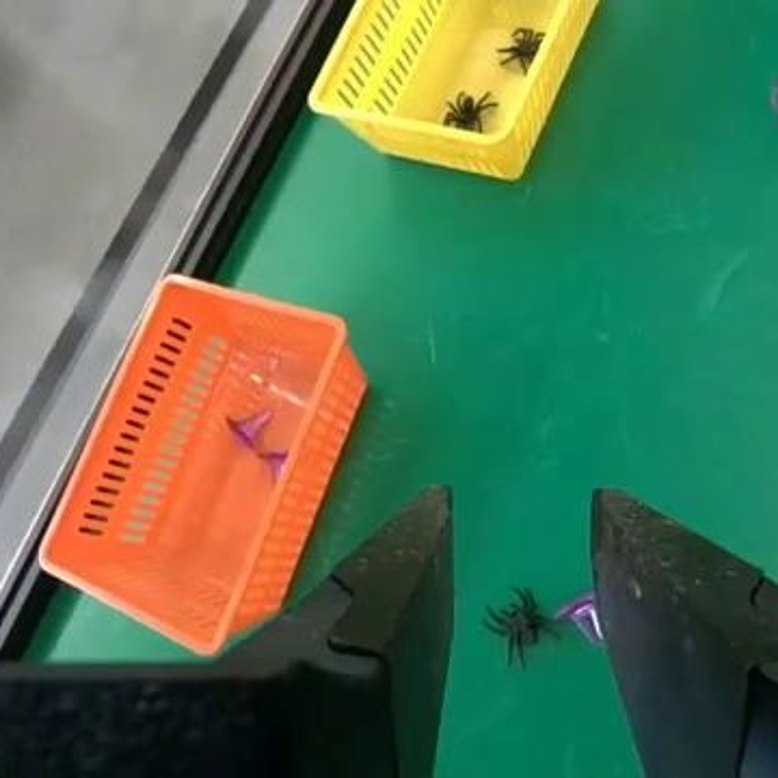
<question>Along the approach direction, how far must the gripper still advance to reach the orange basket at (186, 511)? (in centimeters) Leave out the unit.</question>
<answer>23.0</answer>
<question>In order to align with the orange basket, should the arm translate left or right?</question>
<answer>left</answer>
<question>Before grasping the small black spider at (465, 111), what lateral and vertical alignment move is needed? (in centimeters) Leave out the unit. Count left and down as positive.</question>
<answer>[0.8, -7.1]</answer>
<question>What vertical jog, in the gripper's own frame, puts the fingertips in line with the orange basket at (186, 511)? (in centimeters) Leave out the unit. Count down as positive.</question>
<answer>12.9</answer>
